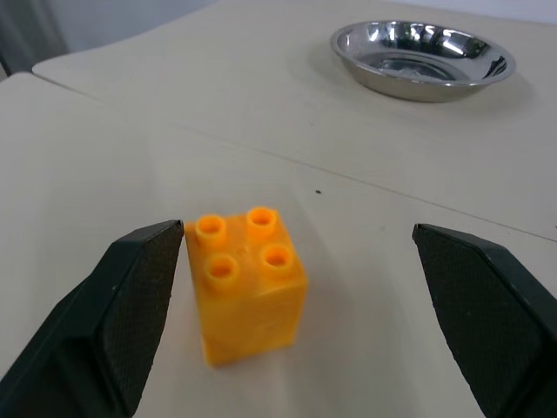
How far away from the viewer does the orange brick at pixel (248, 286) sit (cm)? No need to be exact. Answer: 10
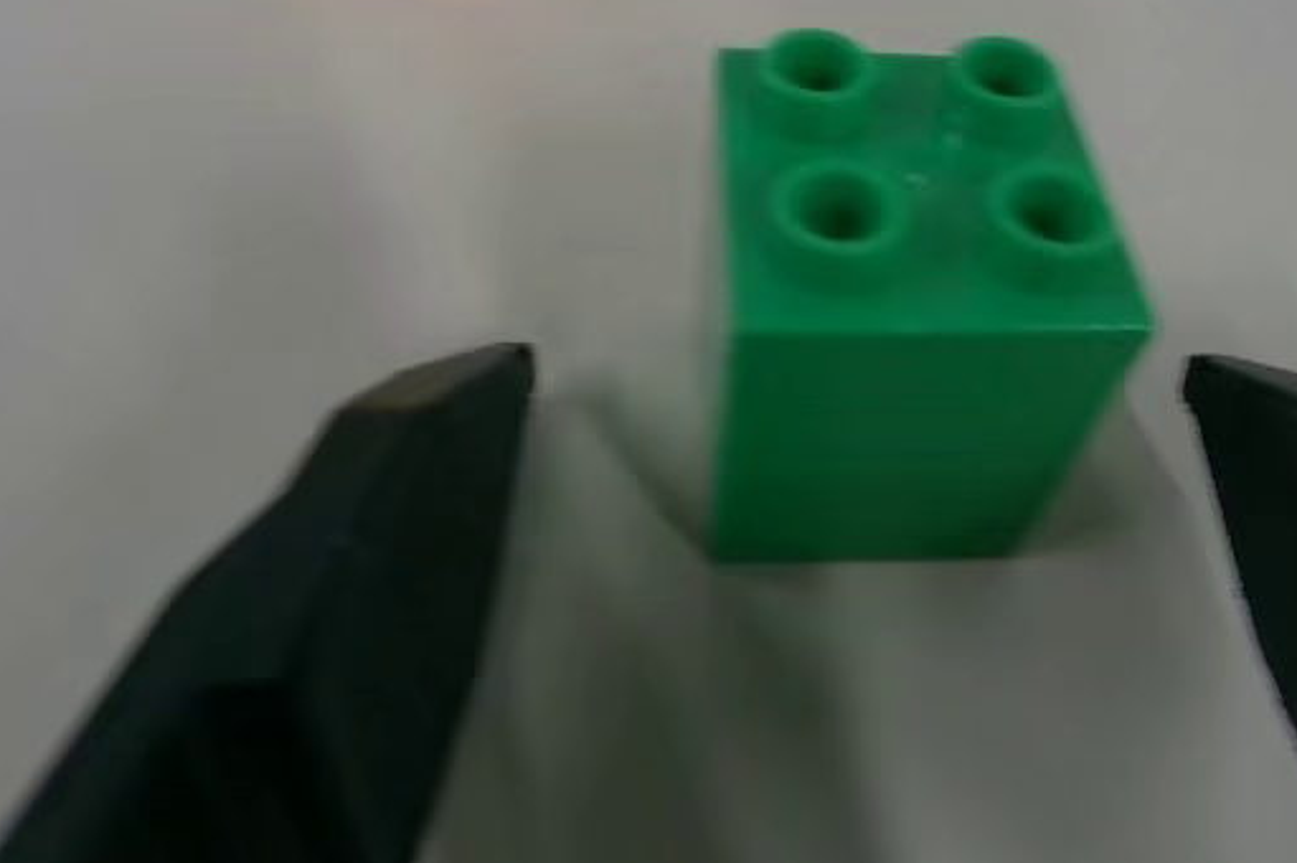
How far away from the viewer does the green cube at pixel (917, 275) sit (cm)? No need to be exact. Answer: 8
